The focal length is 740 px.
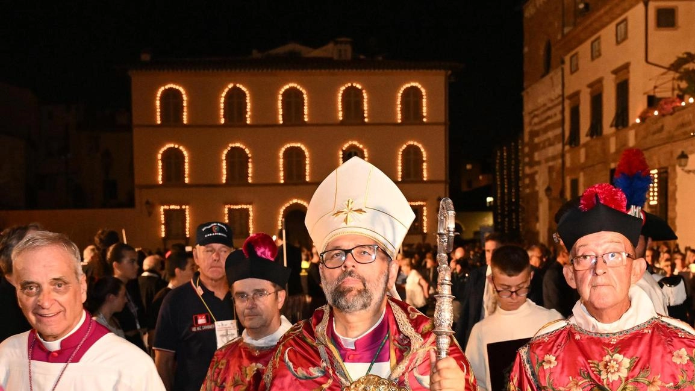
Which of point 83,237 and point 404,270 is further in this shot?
point 83,237

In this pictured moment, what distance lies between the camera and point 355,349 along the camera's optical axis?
3541 millimetres

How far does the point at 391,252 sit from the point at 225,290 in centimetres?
286

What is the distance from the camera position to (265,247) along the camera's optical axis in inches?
183

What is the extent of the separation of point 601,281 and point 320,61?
36732 mm

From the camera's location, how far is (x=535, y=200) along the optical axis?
35.1 m

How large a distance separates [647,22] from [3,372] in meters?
23.1

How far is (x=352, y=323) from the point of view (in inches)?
139

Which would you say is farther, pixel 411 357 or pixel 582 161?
pixel 582 161

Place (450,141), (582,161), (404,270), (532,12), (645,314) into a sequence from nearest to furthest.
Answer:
(645,314)
(404,270)
(582,161)
(532,12)
(450,141)

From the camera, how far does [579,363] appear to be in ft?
10.7

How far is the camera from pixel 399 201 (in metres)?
3.70

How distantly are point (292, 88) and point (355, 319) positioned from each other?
36591mm

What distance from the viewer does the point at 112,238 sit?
1143 centimetres

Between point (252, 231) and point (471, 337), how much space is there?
1319 inches

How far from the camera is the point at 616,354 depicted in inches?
127

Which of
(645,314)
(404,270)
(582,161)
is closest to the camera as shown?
(645,314)

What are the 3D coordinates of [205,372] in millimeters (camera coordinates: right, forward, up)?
(-1084, 5656, -1343)

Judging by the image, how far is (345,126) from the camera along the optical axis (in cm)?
3934

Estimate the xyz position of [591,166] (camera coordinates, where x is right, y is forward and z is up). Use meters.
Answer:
(9.00, 27.38, 1.07)

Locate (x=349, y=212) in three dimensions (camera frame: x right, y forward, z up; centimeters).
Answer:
(1, 359, -8)

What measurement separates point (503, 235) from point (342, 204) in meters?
5.15

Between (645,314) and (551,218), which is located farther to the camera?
(551,218)
